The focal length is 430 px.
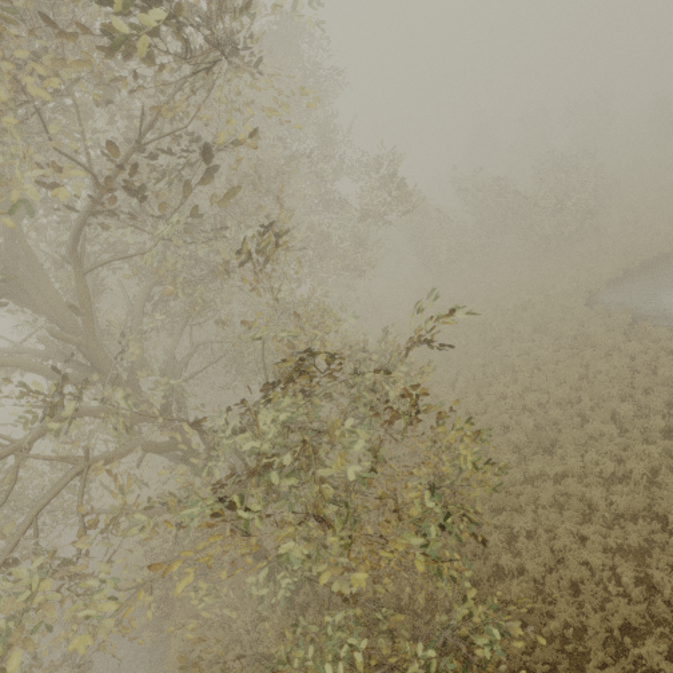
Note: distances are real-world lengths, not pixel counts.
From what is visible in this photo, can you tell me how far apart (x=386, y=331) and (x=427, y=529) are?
8216 mm

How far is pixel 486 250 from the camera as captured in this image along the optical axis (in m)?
29.4

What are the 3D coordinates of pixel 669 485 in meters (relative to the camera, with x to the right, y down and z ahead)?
(8.99, 4.01, 10.65)

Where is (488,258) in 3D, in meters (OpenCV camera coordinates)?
(10.09, -5.09, 27.83)

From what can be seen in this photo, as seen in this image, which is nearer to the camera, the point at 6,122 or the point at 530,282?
the point at 6,122

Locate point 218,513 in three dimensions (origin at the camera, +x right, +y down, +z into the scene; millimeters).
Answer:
(-1178, 1799, 4324)

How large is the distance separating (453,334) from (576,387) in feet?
23.0

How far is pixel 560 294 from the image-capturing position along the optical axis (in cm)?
2098

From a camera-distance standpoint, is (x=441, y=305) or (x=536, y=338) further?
(x=441, y=305)

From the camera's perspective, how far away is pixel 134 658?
41.7ft

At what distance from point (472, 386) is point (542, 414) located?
10.8 feet

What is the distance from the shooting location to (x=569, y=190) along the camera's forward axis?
26923 mm

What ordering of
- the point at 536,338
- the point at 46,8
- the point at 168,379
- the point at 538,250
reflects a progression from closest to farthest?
the point at 46,8 < the point at 168,379 < the point at 536,338 < the point at 538,250

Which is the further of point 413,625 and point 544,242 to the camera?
point 544,242

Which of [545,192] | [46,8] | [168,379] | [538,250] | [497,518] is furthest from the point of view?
[538,250]

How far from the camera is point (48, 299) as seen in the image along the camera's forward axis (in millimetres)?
8646

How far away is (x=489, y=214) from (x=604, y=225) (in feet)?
22.5

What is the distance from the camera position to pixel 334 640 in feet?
23.4

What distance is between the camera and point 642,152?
34.2 m

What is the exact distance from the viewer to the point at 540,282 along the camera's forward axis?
2279 cm

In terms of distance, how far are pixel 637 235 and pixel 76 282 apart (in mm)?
25815

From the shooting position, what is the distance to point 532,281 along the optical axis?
2322 cm
